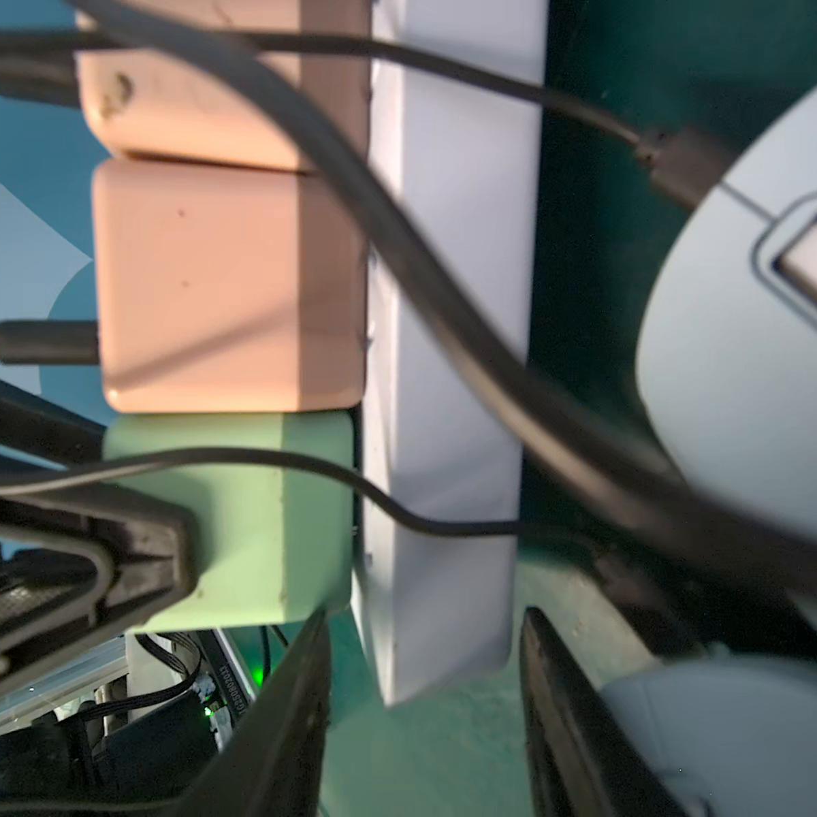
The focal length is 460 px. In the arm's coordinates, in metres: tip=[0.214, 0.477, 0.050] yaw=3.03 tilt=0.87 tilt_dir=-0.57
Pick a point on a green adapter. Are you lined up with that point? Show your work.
Green adapter: at (271, 538)
Where the gripper would land, going straight down: (416, 652)
Error right in the picture ≈ -0.011 m
Error up in the picture ≈ 0.027 m
Picture right, in the arm's axes = (cos(yaw), sin(yaw)) = (cos(3.03), sin(3.03)) = (-0.994, 0.111)
Picture up, in the arm's axes = (-sin(yaw), cos(yaw)) = (-0.111, -0.994)
Move = error right × picture right + error up × picture up = -0.011 × (-0.994, 0.111) + 0.027 × (-0.111, -0.994) = (0.008, -0.028) m
New position = tip + move = (0.214, 0.477) + (0.008, -0.028) = (0.222, 0.449) m
Distance to move = √(0.008² + (-0.028)²) = 0.029 m
Lined up (within 0.02 m)? 0.029 ≥ 0.02, so no
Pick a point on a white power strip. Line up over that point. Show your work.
White power strip: at (487, 232)
Where the gripper would land, going straight down: (416, 652)
Error right in the picture ≈ 0.017 m
Error up in the picture ≈ 0.076 m
Picture right, in the arm's axes = (cos(yaw), sin(yaw)) = (cos(3.03), sin(3.03)) = (-0.994, 0.111)
Picture up, in the arm's axes = (-sin(yaw), cos(yaw)) = (-0.111, -0.994)
Move = error right × picture right + error up × picture up = 0.017 × (-0.994, 0.111) + 0.076 × (-0.111, -0.994) = (-0.025, -0.074) m
New position = tip + move = (0.214, 0.477) + (-0.025, -0.074) = (0.189, 0.403) m
Distance to move = √((-0.025)² + (-0.074)²) = 0.078 m
Lined up before moving (within 0.02 m)? 0.078 ≥ 0.02, so no
